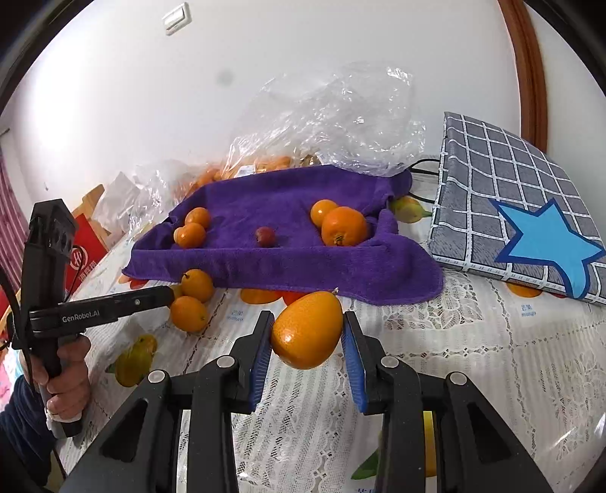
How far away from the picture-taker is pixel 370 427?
0.10m

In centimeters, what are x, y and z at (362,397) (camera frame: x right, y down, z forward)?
(1.8, 4.6, 6.6)

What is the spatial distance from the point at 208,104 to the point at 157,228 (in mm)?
379

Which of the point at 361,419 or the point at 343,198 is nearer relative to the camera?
the point at 361,419

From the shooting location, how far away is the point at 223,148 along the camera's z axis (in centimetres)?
53.7

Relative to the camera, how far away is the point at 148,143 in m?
0.56

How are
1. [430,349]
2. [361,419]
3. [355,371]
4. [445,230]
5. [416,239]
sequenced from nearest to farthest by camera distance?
[355,371], [361,419], [430,349], [445,230], [416,239]

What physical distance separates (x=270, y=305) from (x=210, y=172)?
1.432ft

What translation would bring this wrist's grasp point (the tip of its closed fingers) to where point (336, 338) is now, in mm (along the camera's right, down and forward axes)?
(13, 2, -23)

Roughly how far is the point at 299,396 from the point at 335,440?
3.7cm

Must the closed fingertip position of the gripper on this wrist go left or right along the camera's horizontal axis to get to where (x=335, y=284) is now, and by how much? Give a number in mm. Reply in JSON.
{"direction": "right", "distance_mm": 21}

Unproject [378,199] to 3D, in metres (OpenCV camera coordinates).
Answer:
(0.074, -0.060, 0.227)

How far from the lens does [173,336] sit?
0.605 ft

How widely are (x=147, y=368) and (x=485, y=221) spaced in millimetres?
350

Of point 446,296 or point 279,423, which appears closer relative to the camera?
point 279,423

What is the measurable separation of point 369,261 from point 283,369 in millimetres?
95

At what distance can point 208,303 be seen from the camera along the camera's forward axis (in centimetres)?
21.1

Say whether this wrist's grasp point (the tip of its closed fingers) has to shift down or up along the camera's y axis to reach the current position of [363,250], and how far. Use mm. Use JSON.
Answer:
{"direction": "up", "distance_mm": 42}

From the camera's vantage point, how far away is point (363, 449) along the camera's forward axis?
9.1 centimetres

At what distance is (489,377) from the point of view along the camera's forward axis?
99 millimetres

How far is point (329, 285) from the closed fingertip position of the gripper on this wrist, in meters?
0.06

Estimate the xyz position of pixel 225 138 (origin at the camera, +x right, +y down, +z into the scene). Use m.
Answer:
(-0.210, -0.308, 0.518)

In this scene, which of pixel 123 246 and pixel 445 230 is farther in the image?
pixel 123 246

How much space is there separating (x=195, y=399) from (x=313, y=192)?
1.046ft

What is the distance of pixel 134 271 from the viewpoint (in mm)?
270

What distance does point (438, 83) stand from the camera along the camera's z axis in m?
0.33

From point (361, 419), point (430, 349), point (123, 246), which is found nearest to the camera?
point (361, 419)
